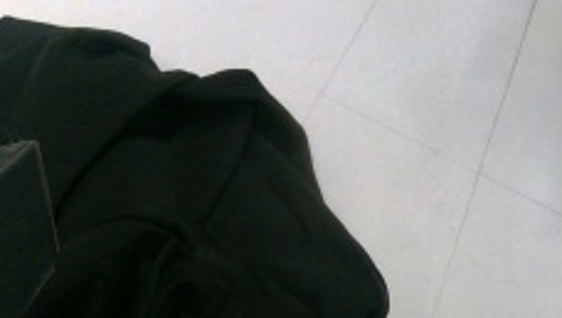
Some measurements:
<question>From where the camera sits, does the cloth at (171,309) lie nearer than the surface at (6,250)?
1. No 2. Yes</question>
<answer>1. No</answer>
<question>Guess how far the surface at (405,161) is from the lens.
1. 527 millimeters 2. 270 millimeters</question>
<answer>2. 270 millimeters</answer>
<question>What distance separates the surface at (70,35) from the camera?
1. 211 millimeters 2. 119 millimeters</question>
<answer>1. 211 millimeters</answer>
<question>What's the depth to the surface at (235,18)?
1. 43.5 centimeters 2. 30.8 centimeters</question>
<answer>2. 30.8 centimeters</answer>
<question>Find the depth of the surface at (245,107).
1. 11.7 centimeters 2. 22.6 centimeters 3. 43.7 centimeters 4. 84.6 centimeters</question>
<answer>2. 22.6 centimeters</answer>
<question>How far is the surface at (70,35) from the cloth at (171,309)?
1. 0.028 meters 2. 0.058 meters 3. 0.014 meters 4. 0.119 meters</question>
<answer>4. 0.119 meters</answer>
